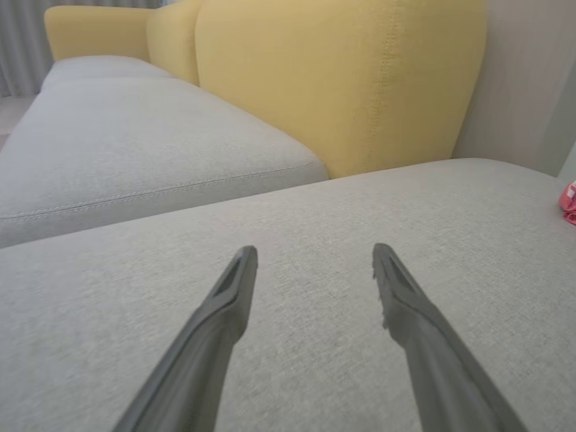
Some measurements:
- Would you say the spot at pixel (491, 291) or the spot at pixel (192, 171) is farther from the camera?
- The spot at pixel (192, 171).
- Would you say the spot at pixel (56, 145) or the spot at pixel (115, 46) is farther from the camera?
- The spot at pixel (115, 46).
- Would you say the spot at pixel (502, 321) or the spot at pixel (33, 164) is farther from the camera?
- The spot at pixel (33, 164).
